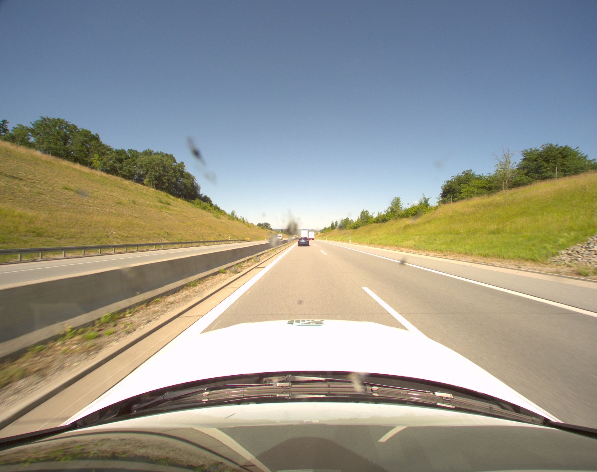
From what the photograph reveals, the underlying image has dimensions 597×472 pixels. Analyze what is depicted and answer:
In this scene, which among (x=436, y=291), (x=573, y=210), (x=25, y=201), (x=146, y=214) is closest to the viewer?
(x=436, y=291)

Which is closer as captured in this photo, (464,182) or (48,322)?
(48,322)

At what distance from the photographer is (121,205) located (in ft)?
123

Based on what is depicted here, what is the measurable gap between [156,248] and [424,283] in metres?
28.0

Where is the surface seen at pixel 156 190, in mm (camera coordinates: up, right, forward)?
(14415, -48852, 74776)

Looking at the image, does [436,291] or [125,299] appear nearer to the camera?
[125,299]

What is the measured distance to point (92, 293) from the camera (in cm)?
382

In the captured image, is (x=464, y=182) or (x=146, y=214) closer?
(x=146, y=214)

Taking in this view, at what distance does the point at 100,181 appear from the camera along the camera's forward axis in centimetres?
4667

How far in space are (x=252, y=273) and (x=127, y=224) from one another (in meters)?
29.3

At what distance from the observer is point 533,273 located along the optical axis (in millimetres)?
8918

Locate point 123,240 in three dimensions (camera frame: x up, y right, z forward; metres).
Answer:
(-0.58, -19.86, 24.78)

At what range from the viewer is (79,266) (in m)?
11.0

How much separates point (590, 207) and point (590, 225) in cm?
262

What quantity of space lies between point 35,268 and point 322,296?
14018 mm

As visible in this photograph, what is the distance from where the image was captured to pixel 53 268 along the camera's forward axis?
10.5 m

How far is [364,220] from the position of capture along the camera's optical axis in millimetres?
72380

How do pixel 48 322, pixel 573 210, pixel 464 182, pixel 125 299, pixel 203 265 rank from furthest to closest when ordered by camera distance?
pixel 464 182 > pixel 573 210 > pixel 203 265 > pixel 125 299 > pixel 48 322

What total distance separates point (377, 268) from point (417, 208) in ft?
113

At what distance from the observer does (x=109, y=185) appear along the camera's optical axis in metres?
47.7

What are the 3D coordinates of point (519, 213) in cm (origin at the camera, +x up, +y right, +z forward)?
(156, 1620, 1668)

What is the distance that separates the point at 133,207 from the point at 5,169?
1433 centimetres

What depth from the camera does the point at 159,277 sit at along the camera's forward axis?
5.53 metres
